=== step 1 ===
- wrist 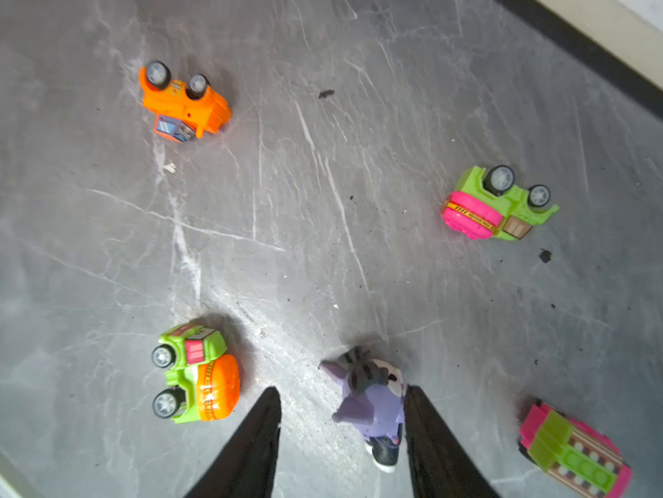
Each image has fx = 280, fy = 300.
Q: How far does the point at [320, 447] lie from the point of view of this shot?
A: about 173 mm
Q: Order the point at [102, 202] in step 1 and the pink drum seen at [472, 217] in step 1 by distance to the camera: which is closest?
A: the pink drum seen at [472, 217] in step 1
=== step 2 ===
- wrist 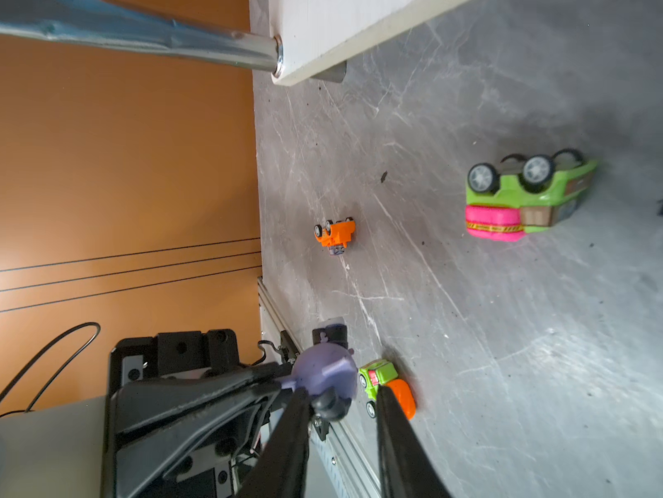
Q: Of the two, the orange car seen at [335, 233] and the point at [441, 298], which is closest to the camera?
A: the point at [441, 298]
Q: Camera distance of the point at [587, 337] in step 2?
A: about 123 mm
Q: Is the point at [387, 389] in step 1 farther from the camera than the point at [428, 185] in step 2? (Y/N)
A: N
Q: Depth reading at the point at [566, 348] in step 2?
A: about 132 mm
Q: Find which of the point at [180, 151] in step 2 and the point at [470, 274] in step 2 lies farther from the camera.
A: the point at [180, 151] in step 2
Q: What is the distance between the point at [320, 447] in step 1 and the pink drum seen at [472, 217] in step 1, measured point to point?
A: about 155 mm
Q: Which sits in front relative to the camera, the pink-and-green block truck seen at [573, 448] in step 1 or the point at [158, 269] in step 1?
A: the pink-and-green block truck seen at [573, 448] in step 1
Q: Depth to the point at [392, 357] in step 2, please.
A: about 259 mm
